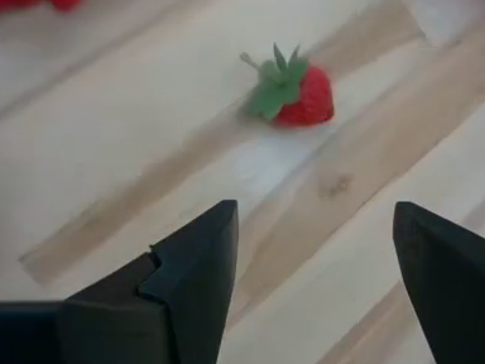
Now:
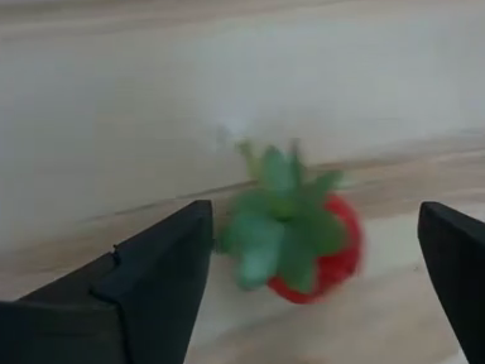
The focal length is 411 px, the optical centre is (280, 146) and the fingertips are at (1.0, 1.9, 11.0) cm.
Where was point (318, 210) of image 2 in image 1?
[300, 76]
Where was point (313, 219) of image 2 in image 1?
[296, 82]
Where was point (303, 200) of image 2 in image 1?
[290, 72]
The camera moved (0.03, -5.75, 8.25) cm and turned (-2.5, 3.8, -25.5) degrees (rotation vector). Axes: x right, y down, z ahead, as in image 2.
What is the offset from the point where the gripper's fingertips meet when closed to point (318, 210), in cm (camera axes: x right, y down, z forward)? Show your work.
Same point in image 1: (300, 76)
Lens distortion: small
Without the rotation = (300, 76) rotated by (2.5, -3.8, 25.5) degrees = (306, 68)
Parallax in y = 68 - 210 = -142 px
Pixels from centre = 68 - 146 = -78 px
Depth = (focal length * move down - pixels from centre * move ahead) / parallax = (411 * (-5.75) - (-78) * 8.25) / (-142) = (-2363.25 - (-643.5)) / (-142) = -1719.75 / (-142) = 12.1 cm
Right of the camera = (x - centre x) * depth / focal length = (318 - 280) * 12.1 / 411 = 1.1 cm
Down from the camera = (y - centre y) * depth / focal length = (210 - 146) * 12.1 / 411 = 1.9 cm
Offset = (right, down, depth) - fingertips = (1.1, 1.9, 12.1) - (1.0, 1.9, 11.0) = (0.1, 0.0, 1.1) cm
Would the fingertips close on that exact spot? maybe
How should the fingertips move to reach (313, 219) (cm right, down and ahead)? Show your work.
Same point in image 1: (296, 82)
Lens distortion: small
Without the rotation = (296, 82) rotated by (2.5, -3.8, 25.5) degrees = (300, 72)
Parallax in y = 72 - 219 = -147 px
Pixels from centre = 72 - 146 = -74 px
Depth = (focal length * move down - pixels from centre * move ahead) / parallax = (411 * (-5.75) - (-74) * 8.25) / (-147) = (-2363.25 - (-610.5)) / (-147) = -1752.75 / (-147) = 11.9 cm
Right of the camera = (x - centre x) * depth / focal length = (313 - 280) * 11.9 / 411 = 1.0 cm
Down from the camera = (y - centre y) * depth / focal length = (219 - 146) * 11.9 / 411 = 2.1 cm
Offset = (right, down, depth) - fingertips = (1.0, 2.1, 11.9) - (1.0, 1.9, 11.0) = (0.0, 0.2, 0.9) cm
Would the fingertips close on that exact spot? maybe
